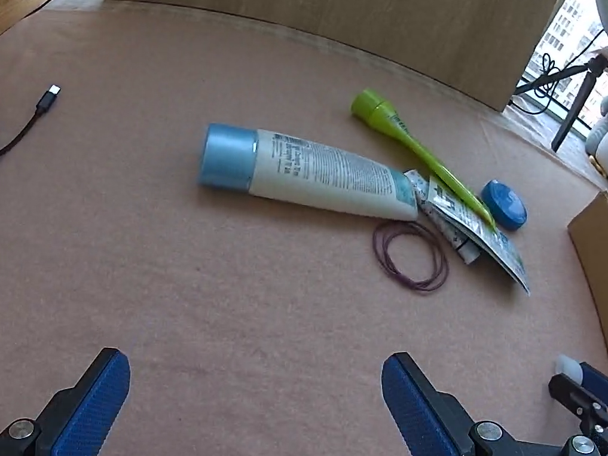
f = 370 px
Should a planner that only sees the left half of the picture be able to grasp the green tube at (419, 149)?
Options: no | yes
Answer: no
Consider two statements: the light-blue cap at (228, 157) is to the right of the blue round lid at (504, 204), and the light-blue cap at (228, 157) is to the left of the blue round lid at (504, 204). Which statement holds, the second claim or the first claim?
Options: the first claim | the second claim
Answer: the second claim
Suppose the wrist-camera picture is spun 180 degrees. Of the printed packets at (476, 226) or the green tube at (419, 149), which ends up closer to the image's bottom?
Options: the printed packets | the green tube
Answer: the green tube
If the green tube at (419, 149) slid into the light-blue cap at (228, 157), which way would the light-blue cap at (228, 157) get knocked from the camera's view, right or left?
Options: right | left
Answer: left
